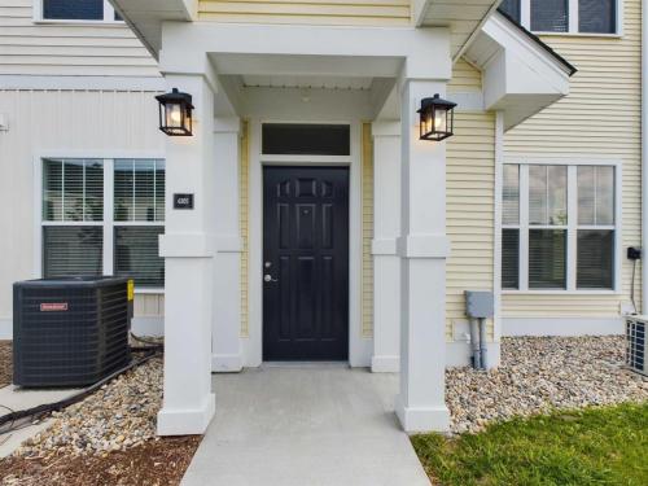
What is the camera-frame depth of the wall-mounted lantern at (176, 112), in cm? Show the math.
Opposite edges: (175, 87), (175, 136)
Physical size parallel to the image plane ≈ 30.7 cm
Size in the image = 136 − 87 = 49 px
Focal length ≈ 370 px
Depth = focal length × physical size / size in the image = 370 × 30.7 / 49 = 231.8 cm
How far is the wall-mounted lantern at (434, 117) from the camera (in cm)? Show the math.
Opposite edges: (436, 93), (436, 141)
Physical size parallel to the image plane ≈ 31.1 cm
Size in the image = 141 − 93 = 48 px
Depth = focal length × physical size / size in the image = 370 × 31.1 / 48 = 239.7 cm
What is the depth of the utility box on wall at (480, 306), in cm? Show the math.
Opposite edges: (465, 304), (494, 304)
Physical size parallel to the image plane ≈ 29.1 cm
Size in the image = 494 − 465 = 29 px
Depth = focal length × physical size / size in the image = 370 × 29.1 / 29 = 371.3 cm
